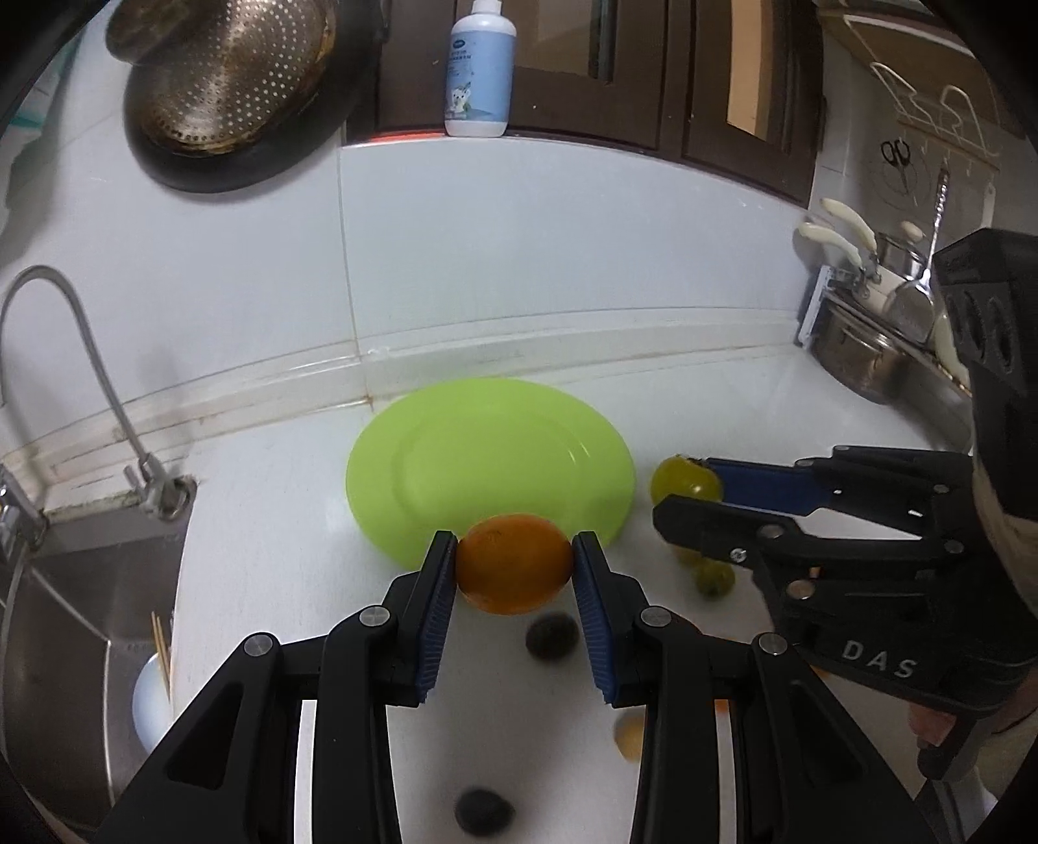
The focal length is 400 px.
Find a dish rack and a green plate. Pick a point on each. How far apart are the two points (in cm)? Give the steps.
Dish rack: at (814, 308), depth ≈ 52.5 cm
Green plate: at (479, 454), depth ≈ 32.4 cm
Difference across the image ≈ 60.4 cm
Depth difference = 52.5 - 32.4 = 20.1 cm
Straight-line distance = √(difference across the image² + depth difference²) = √(60.4² + 20.1²) = 63.7 cm
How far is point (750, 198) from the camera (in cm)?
39.2
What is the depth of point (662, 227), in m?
0.39
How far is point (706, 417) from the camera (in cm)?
39.5
